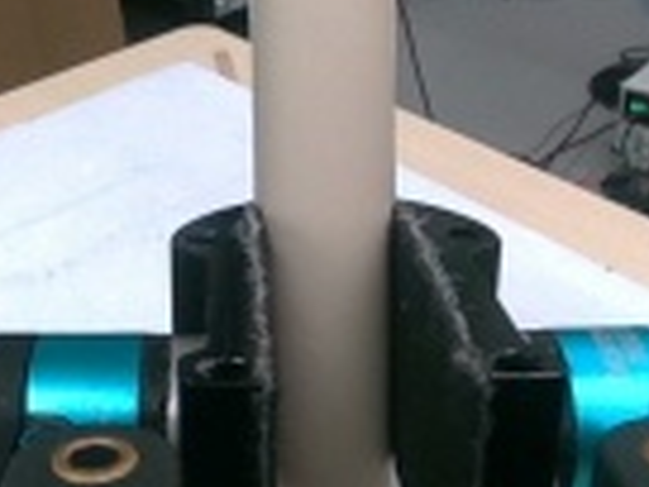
What's the depth to the spot at (522,35)? Reply in plain English.
Answer:
It's about 2.383 m away.
How far back from the lens is the spot at (73,403)? Reply in plain English.
Answer:
Approximately 0.080 m.
Is the camera closer to the spot at (221,451) than to the spot at (527,293)? Reply YES or NO.
Answer:
YES
